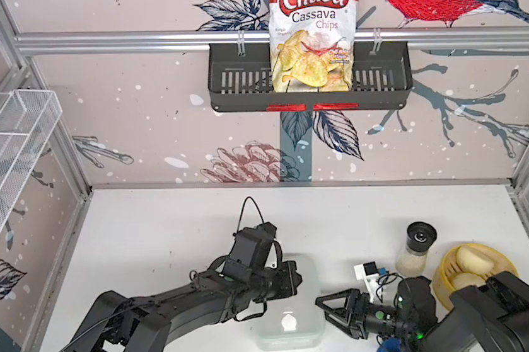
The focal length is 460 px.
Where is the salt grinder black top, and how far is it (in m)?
(421, 236), 0.977 m
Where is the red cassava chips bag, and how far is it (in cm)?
(312, 2), 86.4 cm
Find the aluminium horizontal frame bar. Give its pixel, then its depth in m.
(39, 41), 0.956 m
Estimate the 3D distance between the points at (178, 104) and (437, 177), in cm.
72.3
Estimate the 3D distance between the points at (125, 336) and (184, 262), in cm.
52.8
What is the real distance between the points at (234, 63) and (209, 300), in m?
0.533
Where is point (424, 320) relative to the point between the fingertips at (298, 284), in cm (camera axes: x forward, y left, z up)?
-14.2, -21.4, -4.4
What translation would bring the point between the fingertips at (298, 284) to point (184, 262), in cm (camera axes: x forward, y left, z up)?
12.7, 26.2, 3.4
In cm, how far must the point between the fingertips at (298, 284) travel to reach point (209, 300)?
34.0
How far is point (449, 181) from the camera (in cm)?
127.5
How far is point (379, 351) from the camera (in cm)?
91.4
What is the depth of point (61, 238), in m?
1.180
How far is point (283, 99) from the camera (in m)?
0.947
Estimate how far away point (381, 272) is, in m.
0.929
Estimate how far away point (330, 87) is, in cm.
88.6
